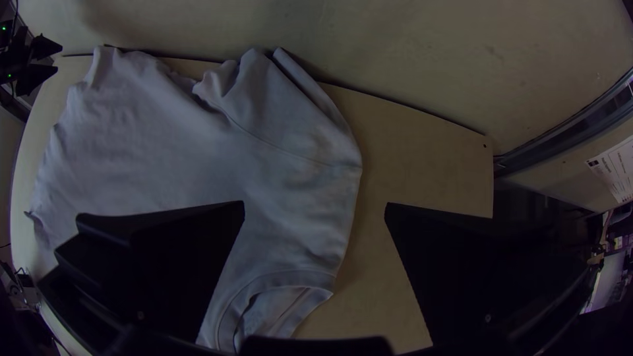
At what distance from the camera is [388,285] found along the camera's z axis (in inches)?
8.93

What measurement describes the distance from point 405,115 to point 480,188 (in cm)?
16.7

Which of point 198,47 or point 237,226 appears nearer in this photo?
point 237,226

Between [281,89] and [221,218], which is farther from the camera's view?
[281,89]

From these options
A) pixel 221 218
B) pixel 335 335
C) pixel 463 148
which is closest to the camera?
pixel 221 218

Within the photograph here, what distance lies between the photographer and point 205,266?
6.7cm

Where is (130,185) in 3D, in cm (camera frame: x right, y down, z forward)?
(-25.5, 4.9, 23.2)

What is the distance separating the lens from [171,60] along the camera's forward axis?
29.8 centimetres

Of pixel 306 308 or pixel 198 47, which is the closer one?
pixel 306 308

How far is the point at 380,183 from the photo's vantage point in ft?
0.873

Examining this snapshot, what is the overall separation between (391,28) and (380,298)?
308 mm

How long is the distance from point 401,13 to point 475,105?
0.617 ft

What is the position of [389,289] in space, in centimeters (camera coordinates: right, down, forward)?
(8.9, 16.8, 22.5)

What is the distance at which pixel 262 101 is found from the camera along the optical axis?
259mm

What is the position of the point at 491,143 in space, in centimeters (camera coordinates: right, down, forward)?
(30.5, -1.2, 30.5)

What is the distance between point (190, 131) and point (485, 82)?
392 mm

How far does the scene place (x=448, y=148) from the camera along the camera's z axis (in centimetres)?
29.1

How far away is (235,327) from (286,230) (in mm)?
144

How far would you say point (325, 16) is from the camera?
214mm

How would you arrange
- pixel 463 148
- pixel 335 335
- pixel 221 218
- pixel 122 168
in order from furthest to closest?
pixel 463 148, pixel 122 168, pixel 335 335, pixel 221 218

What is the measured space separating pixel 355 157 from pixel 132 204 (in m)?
0.303

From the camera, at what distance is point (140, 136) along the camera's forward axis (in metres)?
0.255

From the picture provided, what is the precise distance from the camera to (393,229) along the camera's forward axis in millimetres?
96
